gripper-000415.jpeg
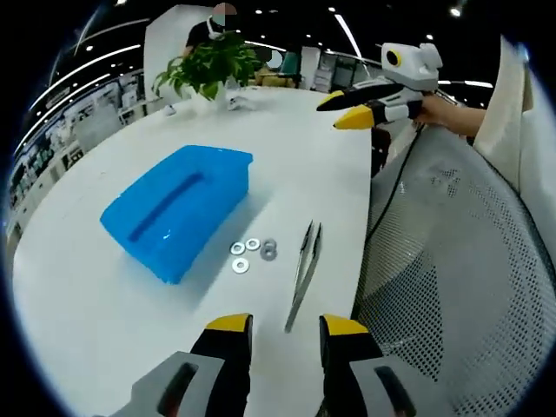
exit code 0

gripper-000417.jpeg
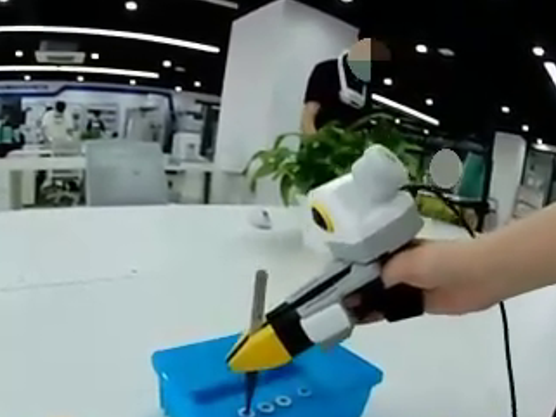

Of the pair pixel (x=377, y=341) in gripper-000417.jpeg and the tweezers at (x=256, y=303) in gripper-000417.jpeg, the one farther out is pixel (x=377, y=341) in gripper-000417.jpeg.
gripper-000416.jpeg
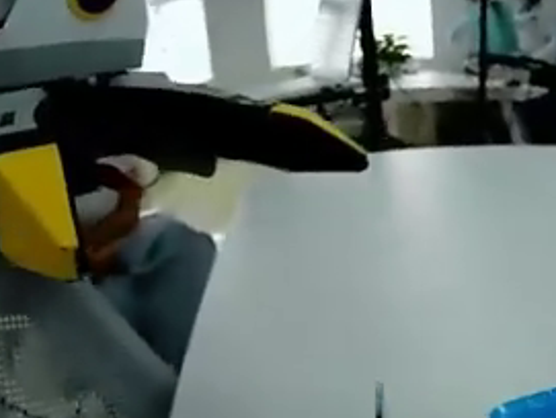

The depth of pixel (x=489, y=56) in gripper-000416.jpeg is 156 centimeters.
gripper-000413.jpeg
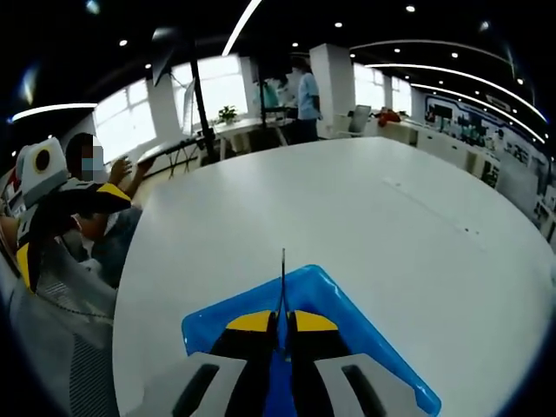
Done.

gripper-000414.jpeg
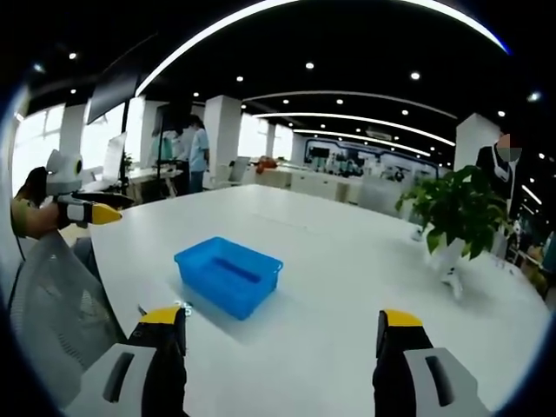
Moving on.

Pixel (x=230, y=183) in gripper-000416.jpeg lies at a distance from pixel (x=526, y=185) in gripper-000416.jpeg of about 313 centimeters.
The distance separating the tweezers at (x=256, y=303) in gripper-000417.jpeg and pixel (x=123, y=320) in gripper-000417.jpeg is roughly 23 centimeters.
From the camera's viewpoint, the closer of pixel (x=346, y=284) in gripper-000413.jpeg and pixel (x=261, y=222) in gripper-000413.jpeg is pixel (x=346, y=284) in gripper-000413.jpeg.
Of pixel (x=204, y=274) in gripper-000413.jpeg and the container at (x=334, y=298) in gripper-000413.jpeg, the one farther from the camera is pixel (x=204, y=274) in gripper-000413.jpeg.
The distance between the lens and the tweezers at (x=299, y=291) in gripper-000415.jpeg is 15 centimeters.
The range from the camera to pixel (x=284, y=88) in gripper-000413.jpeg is 183 centimeters.
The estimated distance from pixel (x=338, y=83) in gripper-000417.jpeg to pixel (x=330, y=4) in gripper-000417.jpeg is 221 centimeters.
